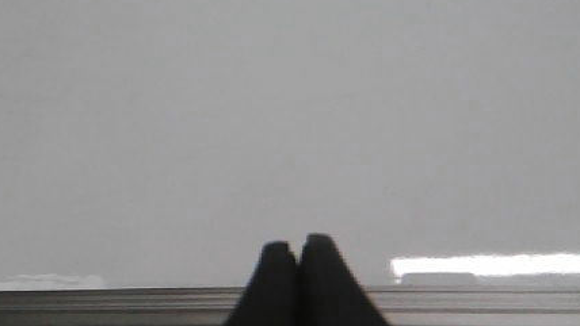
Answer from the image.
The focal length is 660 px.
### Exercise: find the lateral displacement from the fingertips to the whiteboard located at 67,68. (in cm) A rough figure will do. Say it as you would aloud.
Left by twelve centimetres.

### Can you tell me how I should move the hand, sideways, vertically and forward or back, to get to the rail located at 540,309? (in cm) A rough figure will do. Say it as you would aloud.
Right by ten centimetres / down by ten centimetres / forward by thirteen centimetres.

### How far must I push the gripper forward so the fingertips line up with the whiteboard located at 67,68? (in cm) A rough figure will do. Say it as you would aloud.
Twenty-four centimetres.

